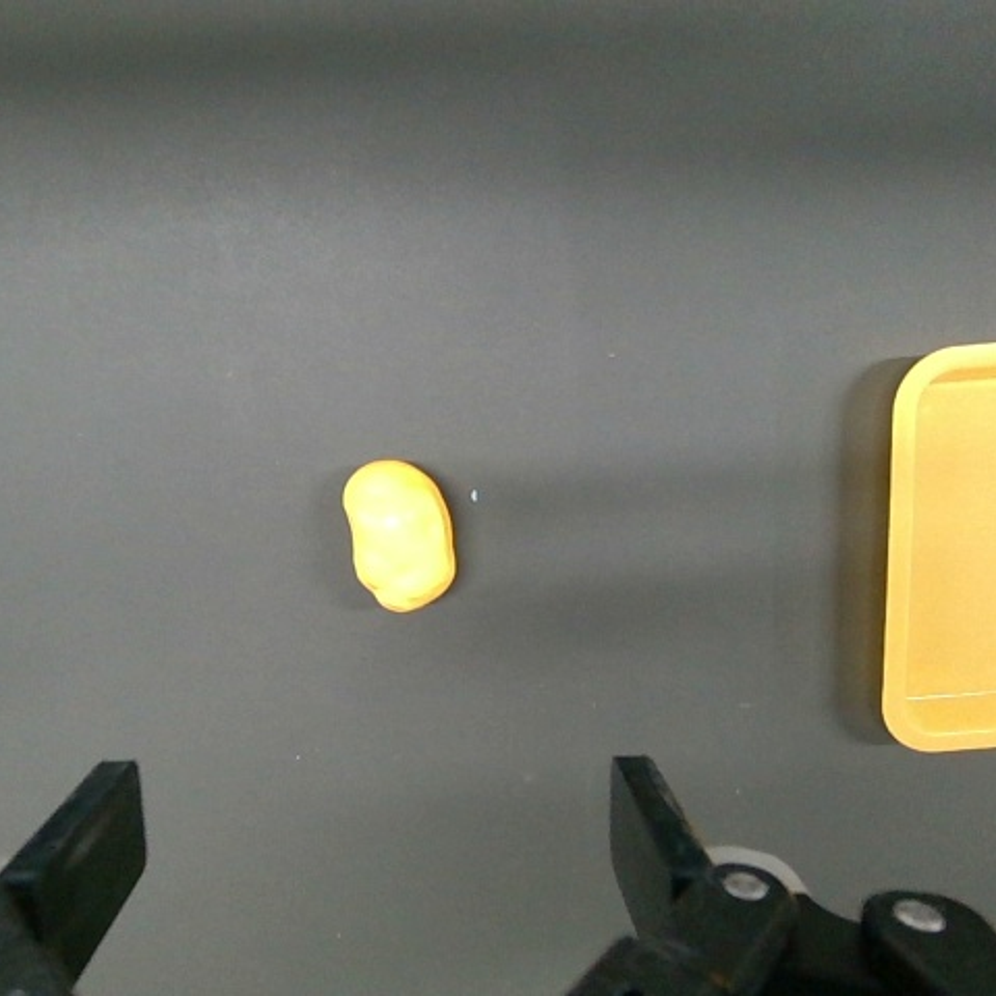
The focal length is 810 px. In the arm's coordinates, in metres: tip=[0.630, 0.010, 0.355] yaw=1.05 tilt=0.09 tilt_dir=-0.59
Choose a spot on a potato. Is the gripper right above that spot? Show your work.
Potato: at (399, 536)
Spot straight below the gripper: (415, 521)
Offset right in the picture: about -0.010 m
Offset up in the picture: about -0.009 m
Picture right, in the arm's axes = (cos(yaw), sin(yaw)) = (cos(1.05), sin(1.05)) = (0.498, 0.867)
Picture up, in the arm's axes = (-sin(yaw), cos(yaw)) = (-0.867, 0.498)
Move = offset right * picture right + offset up * picture up = -0.010 * (0.498, 0.867) + (-0.009) * (-0.867, 0.498) = (0.003, -0.013) m
New position = tip + move = (0.630, 0.010) + (0.003, -0.013) = (0.633, -0.003) m
Distance to move = sqrt(0.003^2 + (-0.013)^2) = 0.013 m
Lined up (within 0.02 m)? 0.013 < 0.02, so yes
